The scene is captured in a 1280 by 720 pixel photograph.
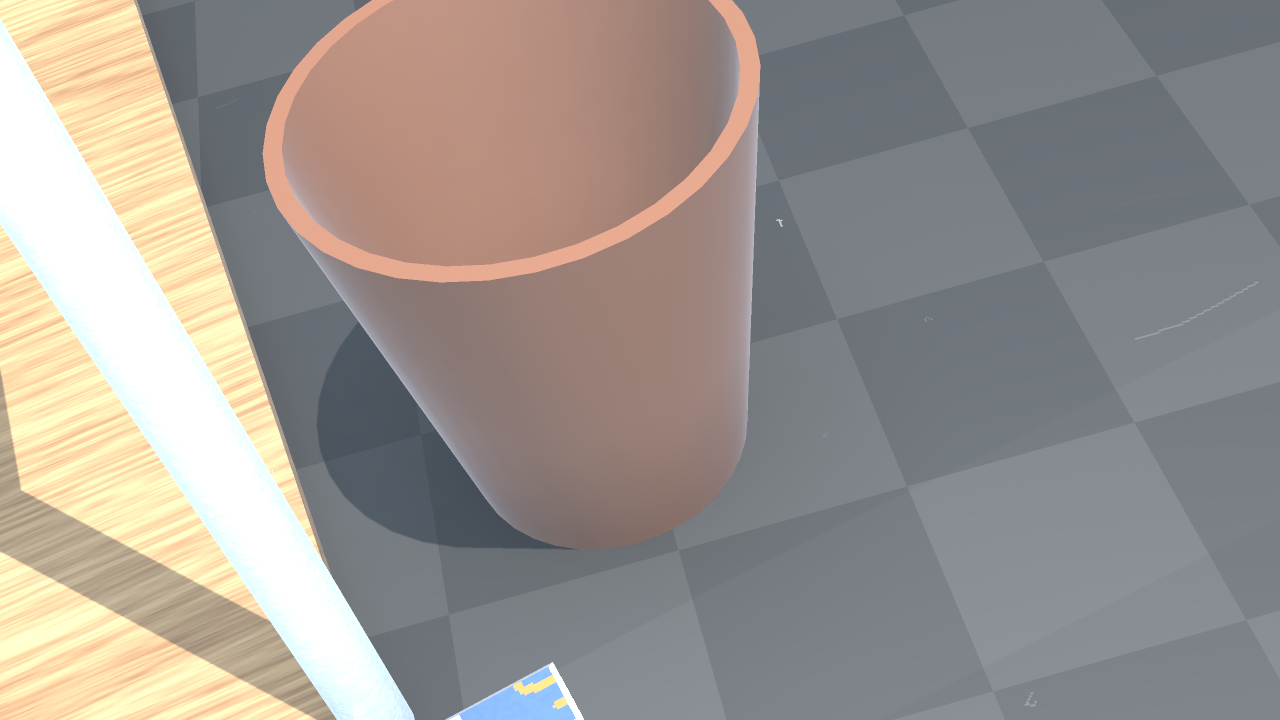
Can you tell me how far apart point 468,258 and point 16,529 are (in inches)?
4.08

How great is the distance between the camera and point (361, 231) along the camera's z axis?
25.8 cm

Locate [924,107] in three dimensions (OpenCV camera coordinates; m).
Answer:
(0.063, -0.056, 0.341)

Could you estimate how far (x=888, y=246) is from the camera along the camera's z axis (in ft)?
1.035

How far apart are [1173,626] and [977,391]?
58 mm

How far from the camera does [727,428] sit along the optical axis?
0.886 feet

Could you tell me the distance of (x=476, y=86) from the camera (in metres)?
0.270

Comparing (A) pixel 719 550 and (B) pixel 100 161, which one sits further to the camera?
(B) pixel 100 161

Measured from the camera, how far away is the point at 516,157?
28.1 centimetres

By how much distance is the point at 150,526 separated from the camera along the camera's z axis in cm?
29.2

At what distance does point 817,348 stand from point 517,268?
10.6 centimetres

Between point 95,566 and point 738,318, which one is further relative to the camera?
point 95,566

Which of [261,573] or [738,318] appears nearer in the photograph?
[261,573]

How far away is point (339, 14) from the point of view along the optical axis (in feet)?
1.315

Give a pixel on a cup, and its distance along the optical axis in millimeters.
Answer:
[529, 164], 282 millimeters

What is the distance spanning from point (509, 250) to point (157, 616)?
9.3 centimetres

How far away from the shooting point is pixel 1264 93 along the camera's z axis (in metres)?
0.326

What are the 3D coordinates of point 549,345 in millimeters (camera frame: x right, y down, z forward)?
(-13, -2, 222)
